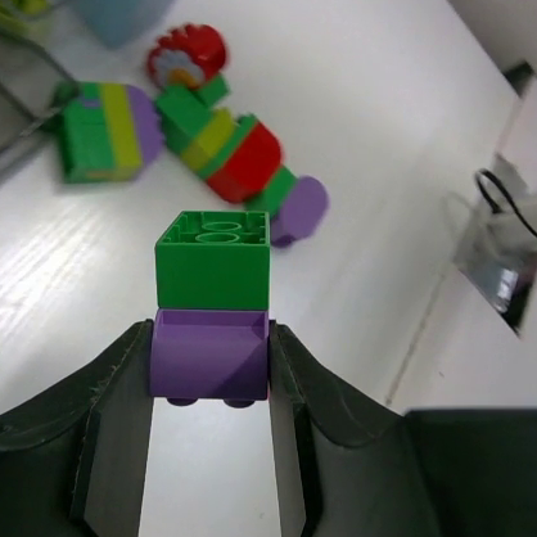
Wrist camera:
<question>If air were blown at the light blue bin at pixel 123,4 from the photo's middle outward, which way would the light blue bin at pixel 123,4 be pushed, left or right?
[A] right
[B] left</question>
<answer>B</answer>
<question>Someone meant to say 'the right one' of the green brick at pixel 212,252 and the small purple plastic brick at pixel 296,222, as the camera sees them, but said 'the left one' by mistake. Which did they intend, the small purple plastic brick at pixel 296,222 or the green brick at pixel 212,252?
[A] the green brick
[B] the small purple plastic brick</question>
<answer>B</answer>
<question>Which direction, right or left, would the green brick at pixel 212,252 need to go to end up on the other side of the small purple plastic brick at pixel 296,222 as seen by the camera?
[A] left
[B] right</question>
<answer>B</answer>
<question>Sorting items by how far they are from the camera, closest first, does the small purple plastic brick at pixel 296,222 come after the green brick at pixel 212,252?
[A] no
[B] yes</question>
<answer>B</answer>
